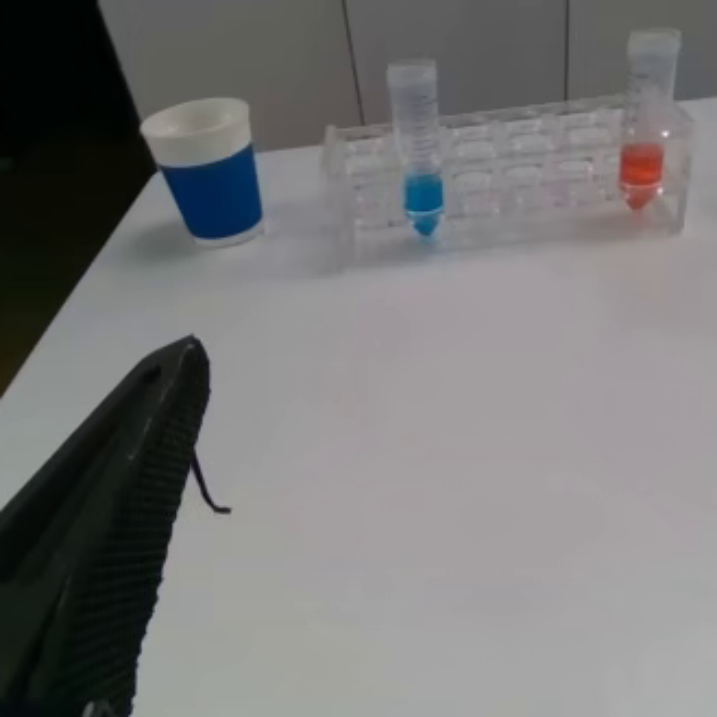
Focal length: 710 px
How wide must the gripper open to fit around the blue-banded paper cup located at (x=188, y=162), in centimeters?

6.1 centimeters.

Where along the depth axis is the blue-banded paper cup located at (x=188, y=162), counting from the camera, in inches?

19.2 inches.

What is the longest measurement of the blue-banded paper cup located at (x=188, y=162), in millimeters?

109 millimeters.

